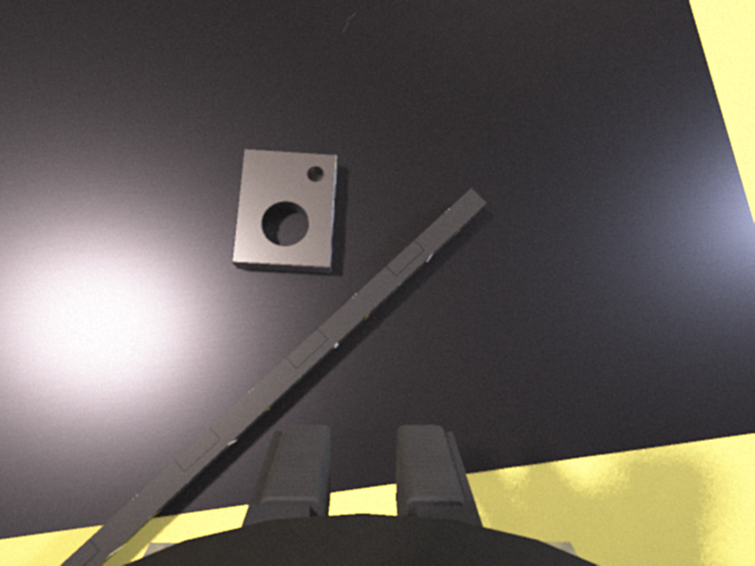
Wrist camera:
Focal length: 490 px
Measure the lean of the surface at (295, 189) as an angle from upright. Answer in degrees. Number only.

90

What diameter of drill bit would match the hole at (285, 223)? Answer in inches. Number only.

0.9

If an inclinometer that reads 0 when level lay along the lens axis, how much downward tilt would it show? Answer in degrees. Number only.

77

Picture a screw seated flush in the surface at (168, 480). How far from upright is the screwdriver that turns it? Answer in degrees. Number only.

0

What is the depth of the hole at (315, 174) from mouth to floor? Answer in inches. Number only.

0.4

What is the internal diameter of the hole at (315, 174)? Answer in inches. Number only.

0.4

